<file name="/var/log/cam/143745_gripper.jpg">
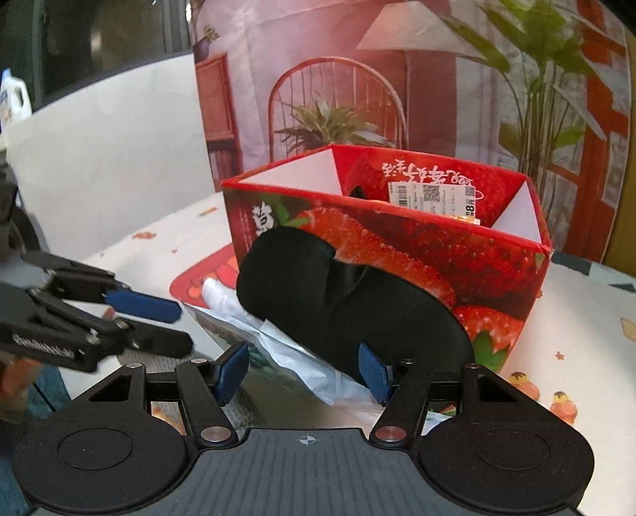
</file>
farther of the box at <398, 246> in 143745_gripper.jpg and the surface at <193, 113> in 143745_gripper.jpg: surface at <193, 113> in 143745_gripper.jpg
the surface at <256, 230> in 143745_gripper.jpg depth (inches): 12.0
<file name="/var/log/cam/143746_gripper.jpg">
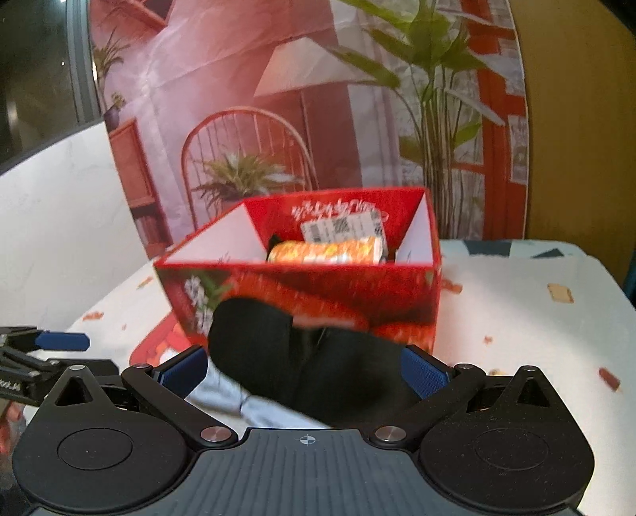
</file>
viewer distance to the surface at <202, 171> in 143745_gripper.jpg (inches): 47.4
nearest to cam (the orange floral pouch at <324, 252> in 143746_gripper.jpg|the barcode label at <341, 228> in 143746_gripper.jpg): orange floral pouch
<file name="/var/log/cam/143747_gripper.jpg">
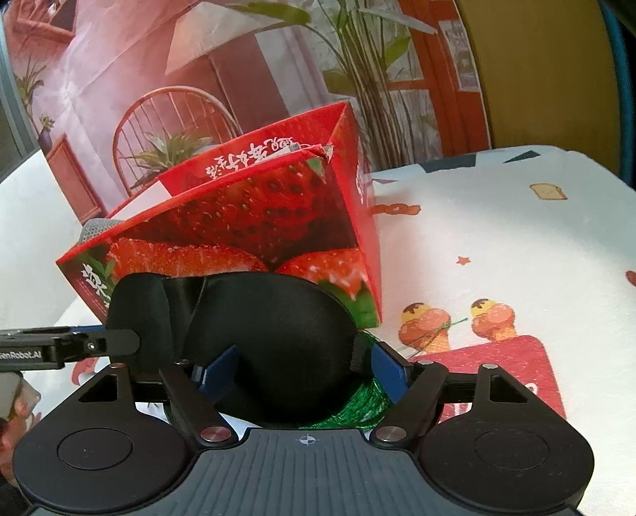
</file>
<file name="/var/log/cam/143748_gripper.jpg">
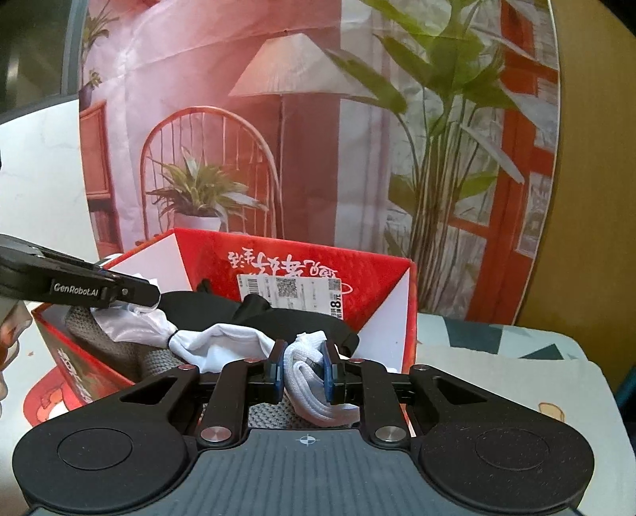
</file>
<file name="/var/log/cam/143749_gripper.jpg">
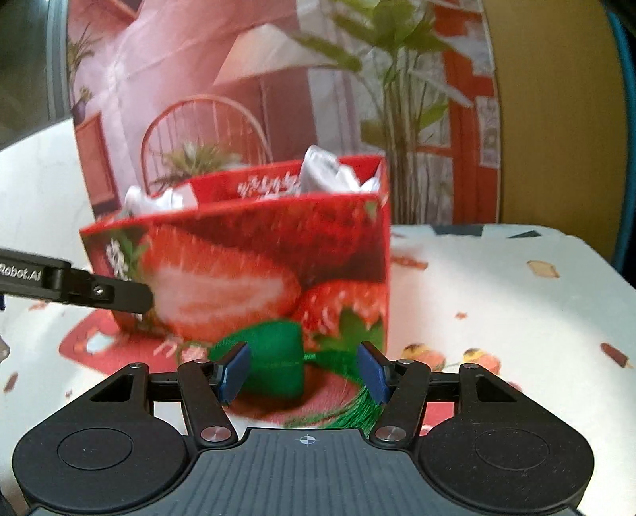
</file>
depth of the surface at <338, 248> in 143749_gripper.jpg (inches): 7.5
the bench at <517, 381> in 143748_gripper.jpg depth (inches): 11.5
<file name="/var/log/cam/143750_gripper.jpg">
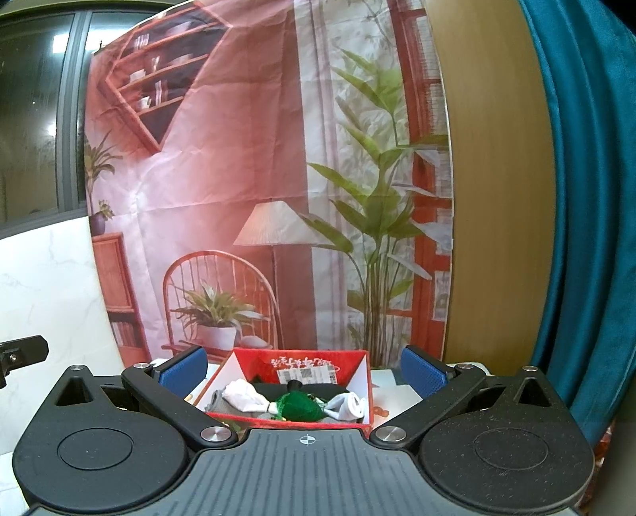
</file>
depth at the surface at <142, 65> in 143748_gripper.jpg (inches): 20.7
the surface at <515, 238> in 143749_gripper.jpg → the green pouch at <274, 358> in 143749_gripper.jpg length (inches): 16.8
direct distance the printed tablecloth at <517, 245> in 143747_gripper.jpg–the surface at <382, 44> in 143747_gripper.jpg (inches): 17.8
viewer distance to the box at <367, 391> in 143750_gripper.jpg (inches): 19.7
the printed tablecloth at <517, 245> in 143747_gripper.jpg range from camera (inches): 8.3
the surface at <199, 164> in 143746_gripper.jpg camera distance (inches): 30.8
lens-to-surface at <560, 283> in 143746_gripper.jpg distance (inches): 13.3
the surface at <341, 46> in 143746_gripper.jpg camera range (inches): 19.5
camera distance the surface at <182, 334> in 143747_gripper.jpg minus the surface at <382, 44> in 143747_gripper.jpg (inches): -9.6
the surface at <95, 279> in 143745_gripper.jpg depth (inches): 7.3
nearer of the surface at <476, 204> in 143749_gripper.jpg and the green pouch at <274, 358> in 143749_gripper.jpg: green pouch at <274, 358> in 143749_gripper.jpg
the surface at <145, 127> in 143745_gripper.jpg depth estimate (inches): 40.1
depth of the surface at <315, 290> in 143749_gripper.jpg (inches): 8.2
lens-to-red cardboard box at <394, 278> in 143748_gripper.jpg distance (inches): 11.9
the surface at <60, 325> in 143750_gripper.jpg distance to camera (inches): 39.4
